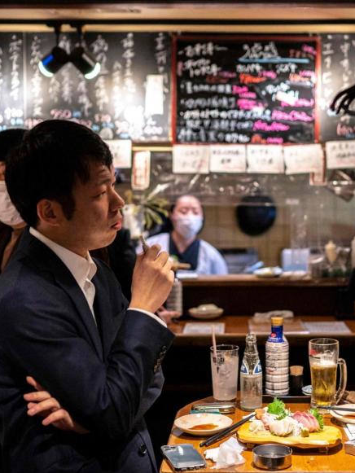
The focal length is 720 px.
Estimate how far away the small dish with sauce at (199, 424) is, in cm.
271.1
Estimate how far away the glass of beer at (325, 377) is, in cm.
294.3
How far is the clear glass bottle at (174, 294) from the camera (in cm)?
524.6
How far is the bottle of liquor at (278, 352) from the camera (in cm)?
305.1
